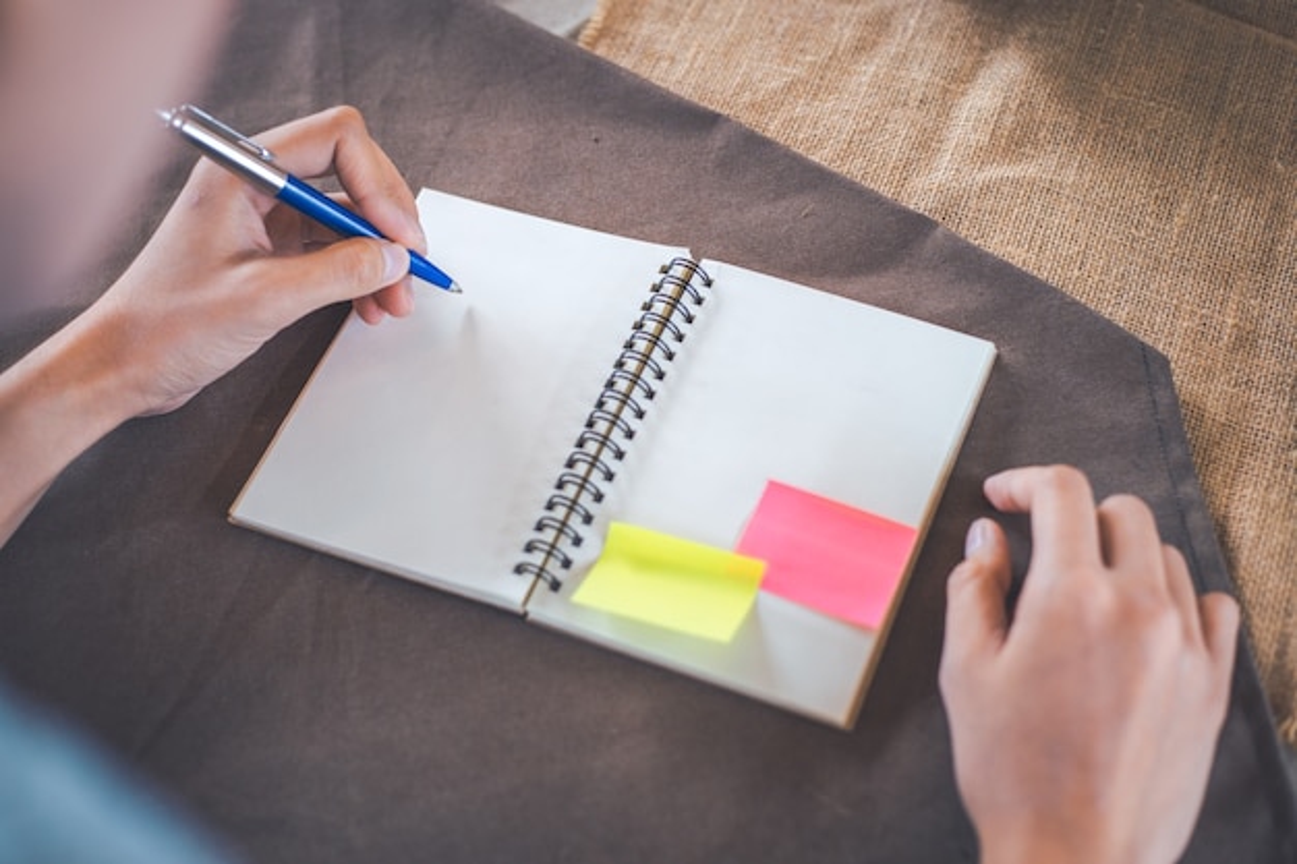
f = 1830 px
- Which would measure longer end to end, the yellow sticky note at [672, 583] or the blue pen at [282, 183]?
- the blue pen
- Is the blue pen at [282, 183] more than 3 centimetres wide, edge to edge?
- no
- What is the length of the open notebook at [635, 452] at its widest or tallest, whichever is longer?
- 25.6 centimetres
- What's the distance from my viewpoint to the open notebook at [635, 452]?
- 72.3 centimetres
